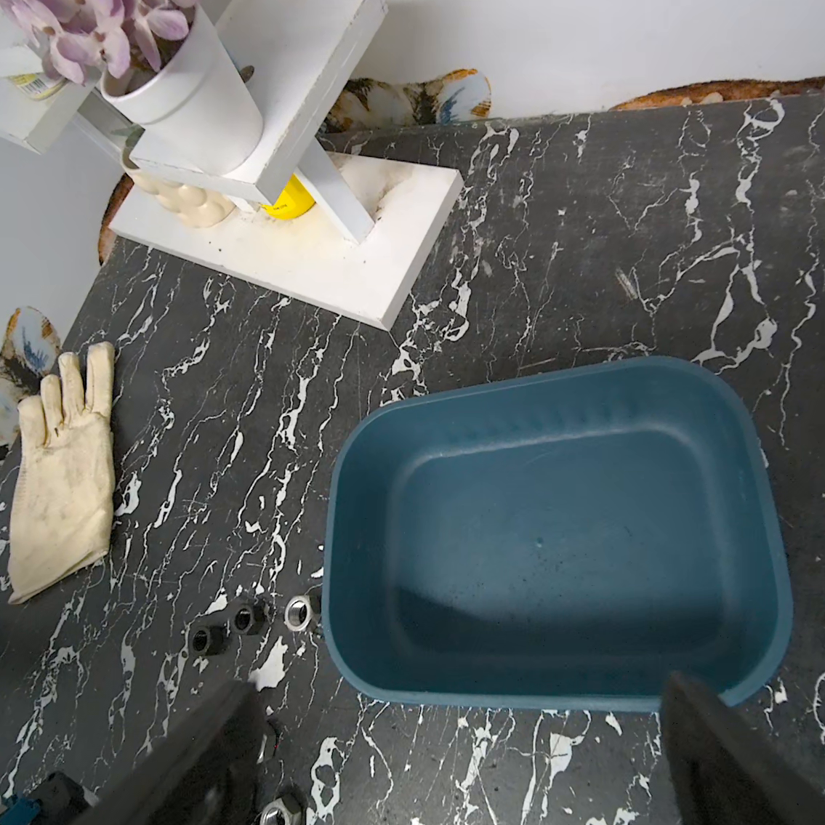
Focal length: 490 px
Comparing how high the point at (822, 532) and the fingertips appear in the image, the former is higher.
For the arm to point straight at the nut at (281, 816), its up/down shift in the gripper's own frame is 27.8 cm down.
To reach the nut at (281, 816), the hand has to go left.
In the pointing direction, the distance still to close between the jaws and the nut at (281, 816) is 12.0 cm.
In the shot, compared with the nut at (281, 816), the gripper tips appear higher.
